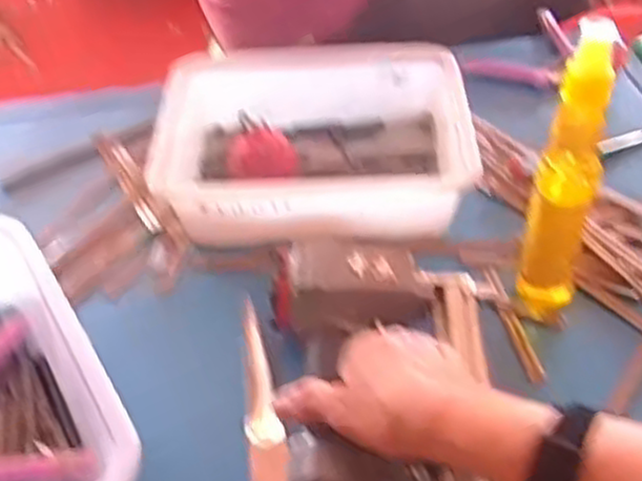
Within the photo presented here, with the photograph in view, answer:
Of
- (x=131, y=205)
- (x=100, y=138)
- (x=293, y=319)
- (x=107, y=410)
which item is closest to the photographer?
(x=107, y=410)

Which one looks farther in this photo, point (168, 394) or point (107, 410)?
point (168, 394)

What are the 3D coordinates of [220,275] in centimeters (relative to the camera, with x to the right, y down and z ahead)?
(-8.3, 2.9, 64.4)

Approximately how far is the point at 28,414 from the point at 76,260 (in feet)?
0.48

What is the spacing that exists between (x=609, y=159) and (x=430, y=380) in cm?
44.0

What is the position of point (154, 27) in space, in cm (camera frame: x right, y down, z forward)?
(-37.8, -48.4, 176.5)

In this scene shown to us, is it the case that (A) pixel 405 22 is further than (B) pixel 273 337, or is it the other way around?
(A) pixel 405 22

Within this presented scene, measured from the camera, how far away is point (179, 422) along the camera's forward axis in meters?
0.60

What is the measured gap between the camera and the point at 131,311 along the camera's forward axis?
0.62 m

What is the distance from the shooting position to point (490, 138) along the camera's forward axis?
747 mm

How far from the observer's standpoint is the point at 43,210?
2.322 ft

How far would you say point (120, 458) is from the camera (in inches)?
18.36

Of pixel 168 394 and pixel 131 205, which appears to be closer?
pixel 168 394

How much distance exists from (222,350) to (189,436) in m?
0.07

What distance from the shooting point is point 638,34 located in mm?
891

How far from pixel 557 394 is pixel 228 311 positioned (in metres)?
0.26

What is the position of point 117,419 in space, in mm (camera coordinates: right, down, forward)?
(-122, 107, 475)

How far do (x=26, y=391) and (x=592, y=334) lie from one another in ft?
1.37

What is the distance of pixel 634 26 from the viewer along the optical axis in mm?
889

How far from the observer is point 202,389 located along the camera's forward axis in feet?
2.02

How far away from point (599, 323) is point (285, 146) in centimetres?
29.3

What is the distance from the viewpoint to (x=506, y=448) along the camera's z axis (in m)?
0.39

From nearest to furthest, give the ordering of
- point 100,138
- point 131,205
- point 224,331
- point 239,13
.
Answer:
point 224,331 → point 131,205 → point 100,138 → point 239,13
